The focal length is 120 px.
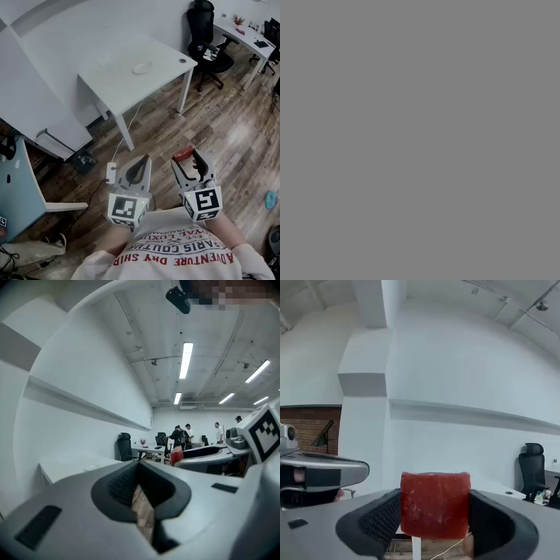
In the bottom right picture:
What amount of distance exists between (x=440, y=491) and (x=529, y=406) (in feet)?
5.587

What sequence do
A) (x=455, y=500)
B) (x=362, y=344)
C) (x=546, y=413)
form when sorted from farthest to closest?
1. (x=546, y=413)
2. (x=362, y=344)
3. (x=455, y=500)

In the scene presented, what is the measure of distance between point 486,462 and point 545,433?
1.281 metres

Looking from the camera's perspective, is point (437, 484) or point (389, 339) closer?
point (437, 484)

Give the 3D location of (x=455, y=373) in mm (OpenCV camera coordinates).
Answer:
(329, -461, 1080)

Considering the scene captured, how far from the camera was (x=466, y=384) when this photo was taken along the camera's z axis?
106.9 cm

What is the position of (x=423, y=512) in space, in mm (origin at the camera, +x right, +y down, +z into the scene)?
(0, 73, 78)

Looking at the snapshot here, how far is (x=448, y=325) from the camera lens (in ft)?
3.939

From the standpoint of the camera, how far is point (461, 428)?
115.1 centimetres

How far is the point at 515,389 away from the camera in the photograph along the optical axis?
111.7cm

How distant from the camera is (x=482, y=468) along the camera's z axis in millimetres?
1092

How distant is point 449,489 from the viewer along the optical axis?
0.260 ft

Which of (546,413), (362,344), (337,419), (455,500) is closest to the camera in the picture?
(455,500)

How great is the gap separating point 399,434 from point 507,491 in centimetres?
103.4

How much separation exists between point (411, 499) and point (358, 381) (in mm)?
1005

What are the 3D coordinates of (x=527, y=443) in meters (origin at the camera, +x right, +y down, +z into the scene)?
(1.345, 0.273, 1.096)

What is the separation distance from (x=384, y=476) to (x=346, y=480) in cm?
93.3

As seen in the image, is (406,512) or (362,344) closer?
(406,512)

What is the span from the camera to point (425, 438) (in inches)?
43.92

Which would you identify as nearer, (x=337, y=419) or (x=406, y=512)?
(x=406, y=512)

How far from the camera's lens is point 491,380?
3.626ft

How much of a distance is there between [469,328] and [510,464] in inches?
70.98

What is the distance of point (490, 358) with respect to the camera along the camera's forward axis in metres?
1.160
